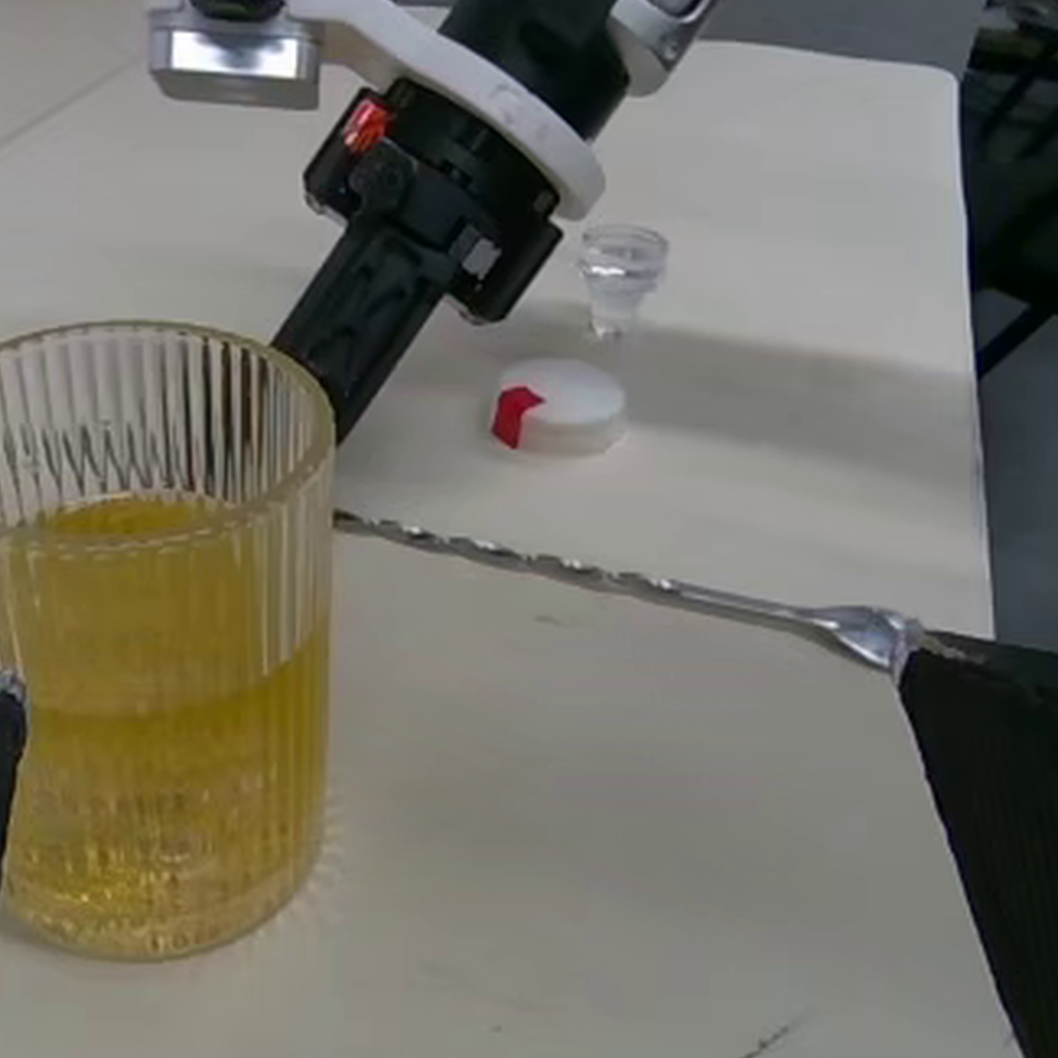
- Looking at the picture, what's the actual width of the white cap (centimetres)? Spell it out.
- Four centimetres.
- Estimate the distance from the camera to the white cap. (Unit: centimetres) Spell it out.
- Thirty-six centimetres.
